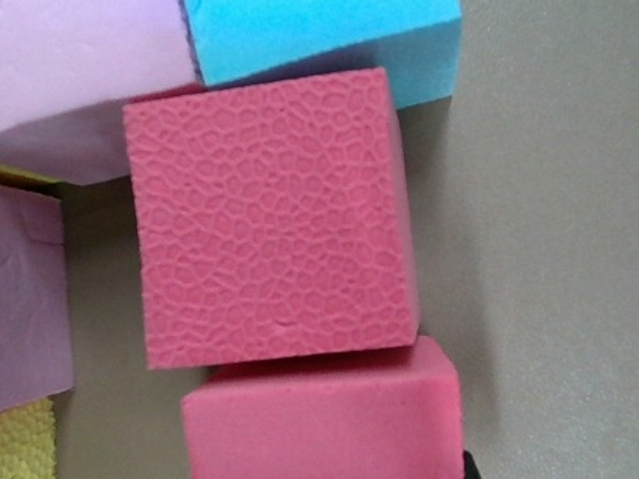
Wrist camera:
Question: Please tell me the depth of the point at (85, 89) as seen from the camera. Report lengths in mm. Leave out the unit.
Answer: 140

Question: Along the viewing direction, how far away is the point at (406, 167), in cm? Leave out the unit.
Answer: 18.4

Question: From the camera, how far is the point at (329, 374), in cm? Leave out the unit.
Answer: 13.0

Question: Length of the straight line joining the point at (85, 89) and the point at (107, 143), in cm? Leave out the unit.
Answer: 2.8

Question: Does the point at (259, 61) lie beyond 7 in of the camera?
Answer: nope

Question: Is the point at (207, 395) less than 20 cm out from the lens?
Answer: yep

